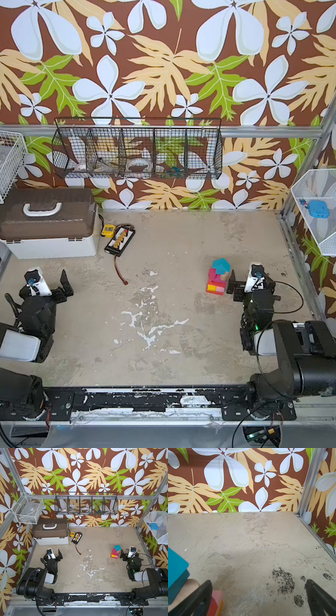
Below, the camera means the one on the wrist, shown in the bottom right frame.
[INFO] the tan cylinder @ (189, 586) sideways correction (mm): left: 69
